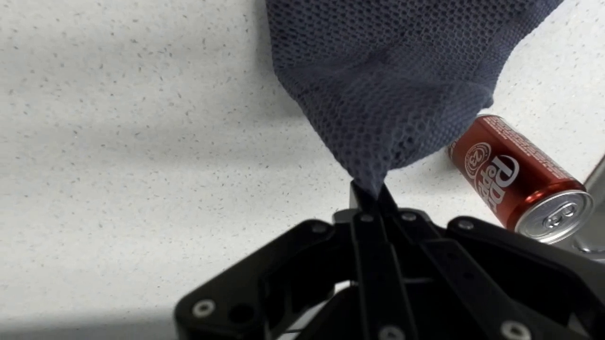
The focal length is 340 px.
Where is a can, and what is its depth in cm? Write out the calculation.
Location: (536, 199)
Edges: (493, 213), (543, 152)
Size in the image = √((543 − 493)² + (213 − 152)²) = 79 px
Actual size ≈ 5.7 cm
Depth = focal length × actual size ÷ size in the image = 340 × 5.7 ÷ 79 = 24.5 cm
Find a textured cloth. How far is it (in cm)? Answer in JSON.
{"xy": [370, 55], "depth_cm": 24.0}
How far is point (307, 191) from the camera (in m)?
0.332
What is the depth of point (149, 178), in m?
0.299
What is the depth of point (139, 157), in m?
0.285
